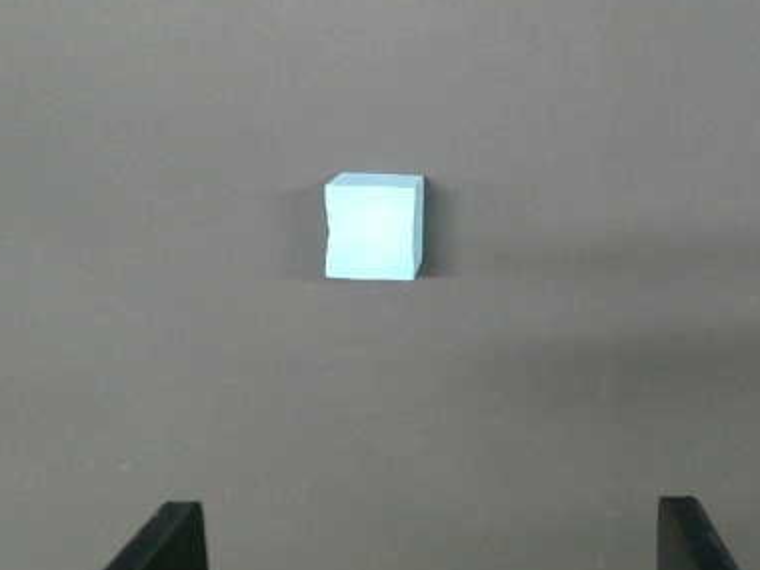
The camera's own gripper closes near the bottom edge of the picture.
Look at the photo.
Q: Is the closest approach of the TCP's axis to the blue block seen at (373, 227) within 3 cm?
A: No
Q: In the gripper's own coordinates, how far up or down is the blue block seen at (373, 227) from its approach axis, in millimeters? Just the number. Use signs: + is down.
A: -52
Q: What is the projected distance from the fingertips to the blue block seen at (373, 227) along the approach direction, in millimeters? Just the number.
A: 340
